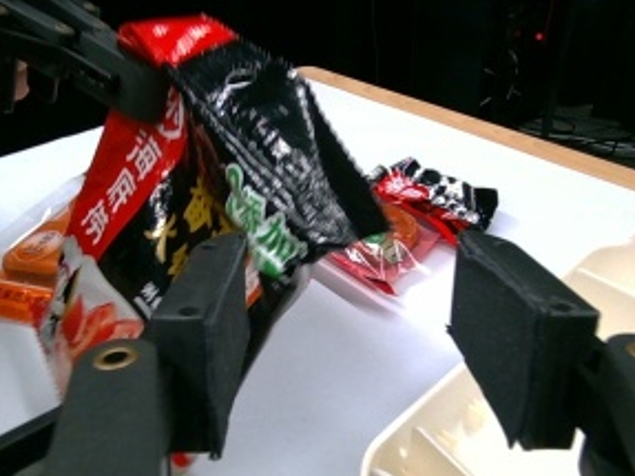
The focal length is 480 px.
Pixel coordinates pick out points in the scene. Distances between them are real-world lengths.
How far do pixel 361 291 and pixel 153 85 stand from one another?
0.667ft

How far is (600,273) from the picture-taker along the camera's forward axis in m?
0.283

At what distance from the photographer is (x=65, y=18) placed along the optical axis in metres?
0.208

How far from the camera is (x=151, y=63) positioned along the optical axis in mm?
190

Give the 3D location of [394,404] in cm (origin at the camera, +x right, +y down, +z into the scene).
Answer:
(4.3, 9.3, 26.9)

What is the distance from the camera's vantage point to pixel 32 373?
0.980ft

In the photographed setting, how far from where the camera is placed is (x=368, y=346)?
0.302 meters

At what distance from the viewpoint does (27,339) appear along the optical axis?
321mm

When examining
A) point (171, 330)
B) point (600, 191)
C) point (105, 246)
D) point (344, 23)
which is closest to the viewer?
point (171, 330)

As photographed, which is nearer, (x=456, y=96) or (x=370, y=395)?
(x=370, y=395)

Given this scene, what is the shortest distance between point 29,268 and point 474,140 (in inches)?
16.92

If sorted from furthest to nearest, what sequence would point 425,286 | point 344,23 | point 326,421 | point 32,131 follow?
point 344,23 → point 32,131 → point 425,286 → point 326,421

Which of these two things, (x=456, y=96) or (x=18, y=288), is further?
(x=456, y=96)

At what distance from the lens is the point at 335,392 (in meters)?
0.276

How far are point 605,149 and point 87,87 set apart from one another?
198.8cm

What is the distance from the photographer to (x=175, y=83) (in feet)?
0.587

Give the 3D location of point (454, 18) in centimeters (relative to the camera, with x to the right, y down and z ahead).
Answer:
(45.2, -72.2, 158.2)

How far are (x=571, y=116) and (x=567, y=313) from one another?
2272 millimetres

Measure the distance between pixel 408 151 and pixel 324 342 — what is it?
0.264 meters

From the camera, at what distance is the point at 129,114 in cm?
20.0

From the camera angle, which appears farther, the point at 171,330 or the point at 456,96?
the point at 456,96

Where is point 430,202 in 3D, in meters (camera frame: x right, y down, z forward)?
(0.095, -0.030, 0.406)

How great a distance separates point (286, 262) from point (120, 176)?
116 mm
